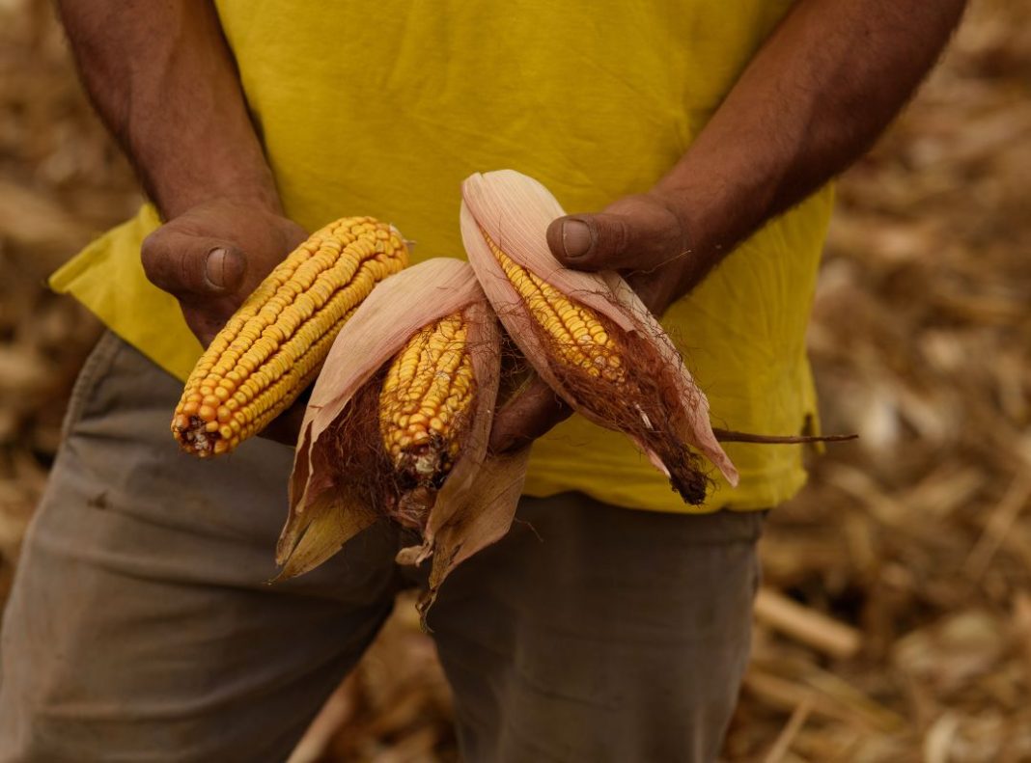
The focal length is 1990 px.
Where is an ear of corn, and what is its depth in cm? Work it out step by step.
Pixel: (588, 331)
Endpoints: (464, 182), (730, 482)
Size in the image = sqrt((730 - 464)^2 + (482 - 182)^2) = 401 px
Physical size: about 20.0 cm
Depth = focal length * physical size / size in the image = 1990 * 20.0 / 401 = 99.3 cm
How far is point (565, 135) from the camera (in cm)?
109.5
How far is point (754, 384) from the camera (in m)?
1.15
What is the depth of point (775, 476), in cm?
119.2
